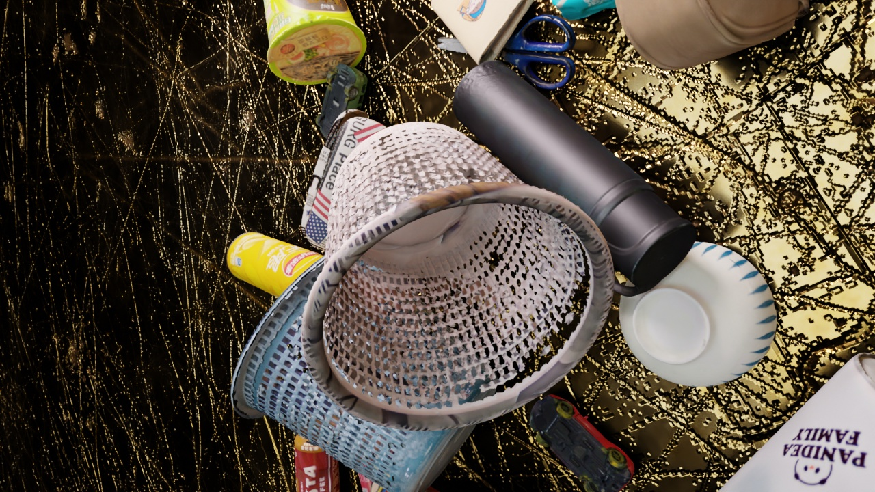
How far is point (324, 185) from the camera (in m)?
0.676
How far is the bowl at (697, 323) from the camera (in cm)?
49.3
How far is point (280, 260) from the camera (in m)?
0.747
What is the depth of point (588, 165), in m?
0.490
